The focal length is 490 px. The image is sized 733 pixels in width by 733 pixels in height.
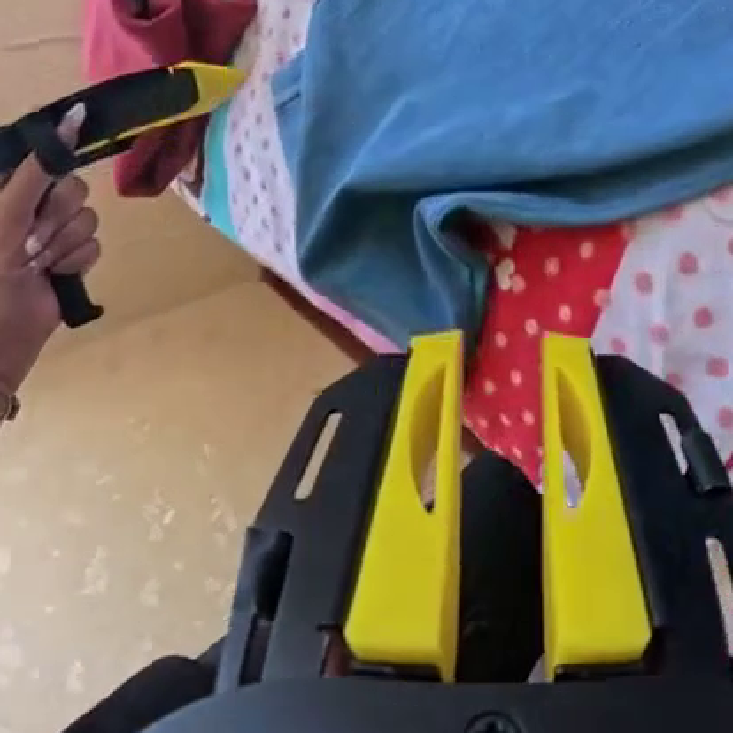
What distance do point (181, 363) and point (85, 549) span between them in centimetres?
56.6

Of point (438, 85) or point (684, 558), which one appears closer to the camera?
point (684, 558)

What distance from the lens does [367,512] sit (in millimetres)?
79

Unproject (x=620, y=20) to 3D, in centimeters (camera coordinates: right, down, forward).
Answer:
(8.4, -12.7, 13.5)

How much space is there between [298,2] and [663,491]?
1.118 ft

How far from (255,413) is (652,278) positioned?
1153mm

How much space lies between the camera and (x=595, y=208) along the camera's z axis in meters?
0.165

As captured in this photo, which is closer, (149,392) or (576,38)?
(576,38)

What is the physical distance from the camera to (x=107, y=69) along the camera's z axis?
373 millimetres

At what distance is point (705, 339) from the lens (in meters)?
0.156

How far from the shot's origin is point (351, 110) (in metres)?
0.242

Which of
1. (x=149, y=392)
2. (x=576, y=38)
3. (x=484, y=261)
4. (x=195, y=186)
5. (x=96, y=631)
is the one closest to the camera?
(x=576, y=38)

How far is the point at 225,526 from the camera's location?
3.267 feet

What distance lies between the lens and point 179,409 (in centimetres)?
121.3

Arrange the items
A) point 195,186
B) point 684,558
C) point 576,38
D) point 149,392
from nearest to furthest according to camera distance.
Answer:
1. point 684,558
2. point 576,38
3. point 195,186
4. point 149,392

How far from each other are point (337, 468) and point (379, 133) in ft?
0.622

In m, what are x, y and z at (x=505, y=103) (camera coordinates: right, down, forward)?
(0.052, -0.107, 0.178)

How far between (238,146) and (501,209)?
26.4 cm

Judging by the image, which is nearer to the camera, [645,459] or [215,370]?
[645,459]

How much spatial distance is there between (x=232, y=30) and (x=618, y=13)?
11.41 inches

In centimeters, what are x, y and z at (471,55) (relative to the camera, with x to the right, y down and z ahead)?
(4.0, -13.6, 18.7)

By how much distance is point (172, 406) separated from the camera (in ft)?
4.001

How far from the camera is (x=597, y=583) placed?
6.1 cm
